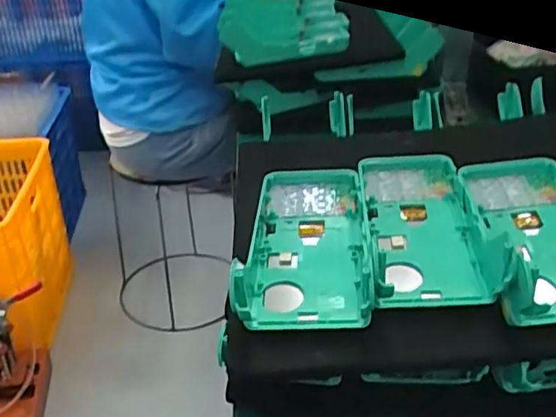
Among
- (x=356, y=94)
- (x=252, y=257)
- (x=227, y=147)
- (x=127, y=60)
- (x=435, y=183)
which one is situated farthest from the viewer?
(x=227, y=147)

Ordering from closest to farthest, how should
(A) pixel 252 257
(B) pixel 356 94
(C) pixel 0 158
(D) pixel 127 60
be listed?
(A) pixel 252 257
(B) pixel 356 94
(D) pixel 127 60
(C) pixel 0 158

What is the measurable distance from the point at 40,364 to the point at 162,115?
0.669 meters

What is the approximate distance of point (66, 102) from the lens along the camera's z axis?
2.112 m

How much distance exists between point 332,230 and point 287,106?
0.438 metres

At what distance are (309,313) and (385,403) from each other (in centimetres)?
9.1

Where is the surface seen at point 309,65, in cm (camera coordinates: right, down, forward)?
(4.3, -19.6, 81.3)

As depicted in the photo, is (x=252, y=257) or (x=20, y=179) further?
(x=20, y=179)

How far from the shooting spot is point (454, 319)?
35.0cm

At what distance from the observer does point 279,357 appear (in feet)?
1.131

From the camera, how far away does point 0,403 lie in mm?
1267

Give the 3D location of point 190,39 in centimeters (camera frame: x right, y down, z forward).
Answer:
(-17.1, -33.3, 117.1)

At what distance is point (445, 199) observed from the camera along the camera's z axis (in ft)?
1.451

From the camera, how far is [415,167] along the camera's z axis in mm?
474

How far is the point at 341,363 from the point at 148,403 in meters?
1.096

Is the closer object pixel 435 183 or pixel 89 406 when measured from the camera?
pixel 435 183

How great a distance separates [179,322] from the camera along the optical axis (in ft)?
6.090

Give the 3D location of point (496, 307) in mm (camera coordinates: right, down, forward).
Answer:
(131, 59, 351)

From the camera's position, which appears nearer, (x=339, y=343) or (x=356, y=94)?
(x=339, y=343)

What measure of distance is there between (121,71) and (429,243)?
3.525ft

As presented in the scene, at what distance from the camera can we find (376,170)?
1.554ft

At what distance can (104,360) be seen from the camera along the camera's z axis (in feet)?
5.211

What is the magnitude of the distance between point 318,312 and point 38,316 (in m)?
1.352
